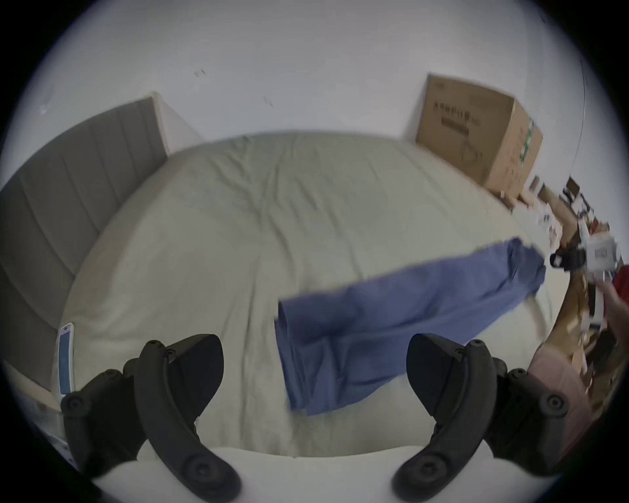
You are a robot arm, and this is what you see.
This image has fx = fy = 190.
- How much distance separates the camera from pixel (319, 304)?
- 0.217 meters
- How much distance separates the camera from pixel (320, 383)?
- 0.161 meters
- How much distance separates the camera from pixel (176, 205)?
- 0.360 meters
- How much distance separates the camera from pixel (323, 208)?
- 0.346 meters
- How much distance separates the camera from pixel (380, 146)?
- 0.692 meters
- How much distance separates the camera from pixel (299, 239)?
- 0.290 meters
